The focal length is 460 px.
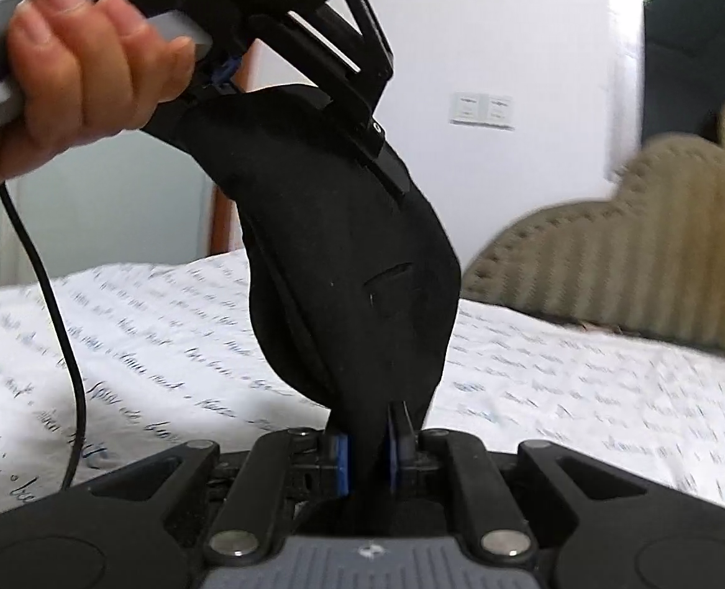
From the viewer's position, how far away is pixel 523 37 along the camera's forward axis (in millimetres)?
1115

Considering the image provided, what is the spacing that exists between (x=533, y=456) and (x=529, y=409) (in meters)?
0.390

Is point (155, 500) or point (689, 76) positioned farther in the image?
point (689, 76)

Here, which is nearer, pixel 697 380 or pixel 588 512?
pixel 588 512

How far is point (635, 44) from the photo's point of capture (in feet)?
3.279

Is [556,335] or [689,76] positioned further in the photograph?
[689,76]

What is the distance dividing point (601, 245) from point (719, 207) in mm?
345

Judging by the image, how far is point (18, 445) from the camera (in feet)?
0.810

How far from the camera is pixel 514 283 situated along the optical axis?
1.115 meters

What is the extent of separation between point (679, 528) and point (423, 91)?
1.363 metres

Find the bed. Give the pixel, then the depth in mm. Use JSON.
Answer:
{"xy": [633, 401], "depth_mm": 462}

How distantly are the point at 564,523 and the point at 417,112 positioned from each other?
1337 mm

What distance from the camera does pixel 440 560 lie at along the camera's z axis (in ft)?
0.175

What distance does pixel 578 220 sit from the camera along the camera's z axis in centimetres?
104.3

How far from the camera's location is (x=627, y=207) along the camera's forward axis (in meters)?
0.986

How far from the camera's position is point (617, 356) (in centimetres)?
61.7

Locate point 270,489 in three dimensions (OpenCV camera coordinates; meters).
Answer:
(-0.016, 0.032, 0.071)

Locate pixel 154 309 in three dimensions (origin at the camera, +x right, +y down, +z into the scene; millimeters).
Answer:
(-294, 19, 603)
